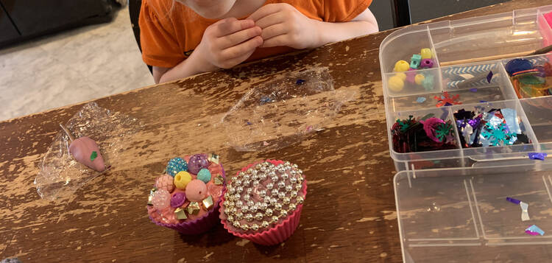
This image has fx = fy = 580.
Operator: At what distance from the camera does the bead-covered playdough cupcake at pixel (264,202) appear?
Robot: 455mm
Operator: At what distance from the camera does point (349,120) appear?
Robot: 539mm
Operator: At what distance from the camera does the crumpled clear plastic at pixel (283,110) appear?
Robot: 575mm
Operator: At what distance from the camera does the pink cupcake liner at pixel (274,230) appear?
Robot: 448mm
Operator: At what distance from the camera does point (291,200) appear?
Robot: 458mm
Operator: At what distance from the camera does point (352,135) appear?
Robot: 527mm
